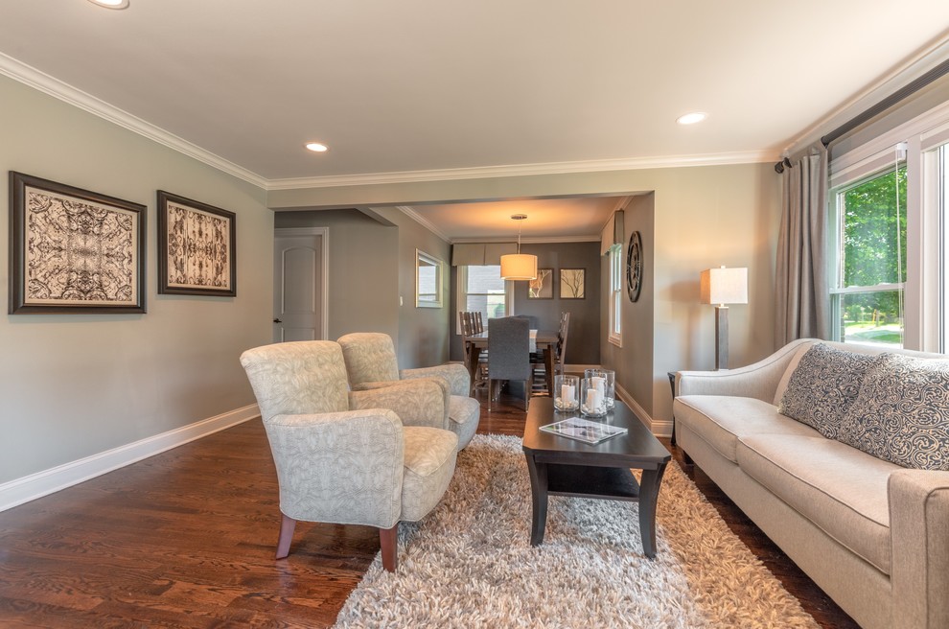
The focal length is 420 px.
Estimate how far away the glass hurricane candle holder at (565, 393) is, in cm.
228.1
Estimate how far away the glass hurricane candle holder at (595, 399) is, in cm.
218.1
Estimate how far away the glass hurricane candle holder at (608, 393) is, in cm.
222.5
